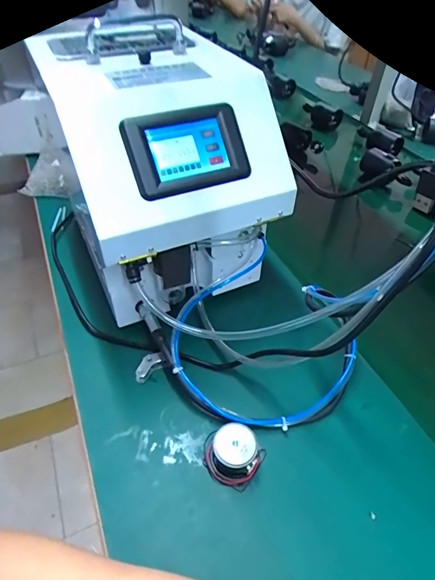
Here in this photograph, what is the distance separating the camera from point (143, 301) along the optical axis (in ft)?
1.581

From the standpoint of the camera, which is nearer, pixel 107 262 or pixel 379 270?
pixel 107 262

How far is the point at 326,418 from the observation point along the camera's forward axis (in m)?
0.432

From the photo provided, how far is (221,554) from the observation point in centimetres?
34.9

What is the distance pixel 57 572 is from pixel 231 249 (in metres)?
0.363

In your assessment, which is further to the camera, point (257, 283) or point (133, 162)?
point (257, 283)

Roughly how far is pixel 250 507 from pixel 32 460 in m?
1.024

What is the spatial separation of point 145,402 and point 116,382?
0.044 metres

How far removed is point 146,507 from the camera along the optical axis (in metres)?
0.368

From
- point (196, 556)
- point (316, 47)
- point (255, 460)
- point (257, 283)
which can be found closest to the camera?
point (196, 556)

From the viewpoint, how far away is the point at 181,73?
1.318 feet

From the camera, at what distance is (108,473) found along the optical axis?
38.5 centimetres

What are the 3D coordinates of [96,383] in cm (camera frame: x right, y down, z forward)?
(-14.6, 11.3, 46.3)

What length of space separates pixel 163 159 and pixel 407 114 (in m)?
0.904

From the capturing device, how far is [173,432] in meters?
0.421

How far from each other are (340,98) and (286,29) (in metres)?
0.893

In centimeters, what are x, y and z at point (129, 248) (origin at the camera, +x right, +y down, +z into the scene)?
(-8.2, -3.9, 35.9)

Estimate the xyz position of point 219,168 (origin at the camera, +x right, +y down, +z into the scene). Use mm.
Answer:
(2, -120, 381)

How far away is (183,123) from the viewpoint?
372 mm

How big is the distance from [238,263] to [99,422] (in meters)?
0.258

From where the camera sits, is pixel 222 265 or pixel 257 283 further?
pixel 257 283

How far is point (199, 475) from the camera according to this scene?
38.7cm

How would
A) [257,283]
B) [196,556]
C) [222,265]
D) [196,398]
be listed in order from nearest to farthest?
[196,556] < [196,398] < [222,265] < [257,283]
